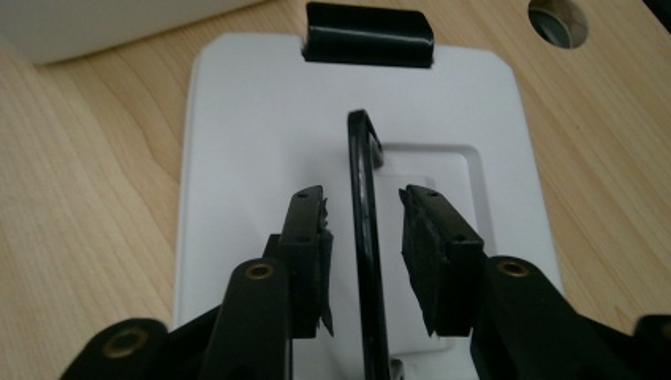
Of the spot at pixel [325, 76] and the spot at pixel [570, 103], the camera is closer to the spot at pixel [325, 76].
The photo places the spot at pixel [350, 303] at a depth of 15 cm.
Of the pair the spot at pixel [337, 311] and the spot at pixel [159, 214], the one farther out is the spot at pixel [159, 214].
Between the spot at pixel [181, 89] and the spot at pixel [277, 209], the one that lies farther from the camera is the spot at pixel [181, 89].
The estimated distance from the spot at pixel [570, 103] to the spot at pixel [337, 311] is 22 cm.
